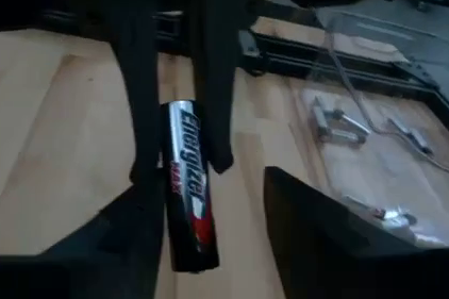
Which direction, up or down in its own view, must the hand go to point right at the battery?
up
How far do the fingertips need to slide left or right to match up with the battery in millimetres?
8 mm left
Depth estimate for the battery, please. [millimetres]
101 mm
